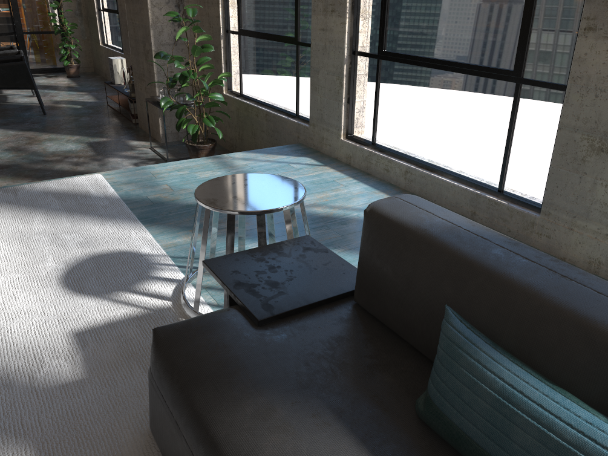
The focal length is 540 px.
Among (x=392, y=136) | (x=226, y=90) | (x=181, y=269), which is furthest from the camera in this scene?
(x=226, y=90)

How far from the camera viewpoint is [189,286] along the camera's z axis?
7.87 feet

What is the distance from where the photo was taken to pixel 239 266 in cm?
176

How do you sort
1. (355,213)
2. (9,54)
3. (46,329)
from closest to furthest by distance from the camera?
1. (46,329)
2. (355,213)
3. (9,54)

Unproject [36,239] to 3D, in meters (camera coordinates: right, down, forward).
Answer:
(-1.41, 0.06, 2.82)

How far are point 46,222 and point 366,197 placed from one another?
192 centimetres

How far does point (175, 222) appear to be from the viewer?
10.0 ft

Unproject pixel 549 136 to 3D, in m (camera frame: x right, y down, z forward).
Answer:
(1.24, -0.46, 2.71)

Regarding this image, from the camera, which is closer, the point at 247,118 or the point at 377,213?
the point at 377,213

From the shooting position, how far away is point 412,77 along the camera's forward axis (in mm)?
3446

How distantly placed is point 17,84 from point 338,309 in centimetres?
733

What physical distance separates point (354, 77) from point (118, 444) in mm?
3106

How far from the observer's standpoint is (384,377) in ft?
4.21

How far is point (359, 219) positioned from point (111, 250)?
137 centimetres

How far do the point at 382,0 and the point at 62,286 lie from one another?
2636 millimetres

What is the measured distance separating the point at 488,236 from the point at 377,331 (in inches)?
16.0

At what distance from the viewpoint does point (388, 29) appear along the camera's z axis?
11.6 feet

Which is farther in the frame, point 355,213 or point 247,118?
point 247,118

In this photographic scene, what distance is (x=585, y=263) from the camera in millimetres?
2597

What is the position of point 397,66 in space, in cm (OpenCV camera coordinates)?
(62, -107, 355)

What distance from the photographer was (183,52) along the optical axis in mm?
6081

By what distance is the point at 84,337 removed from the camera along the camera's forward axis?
2.04m

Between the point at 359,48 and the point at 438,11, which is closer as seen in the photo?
the point at 438,11
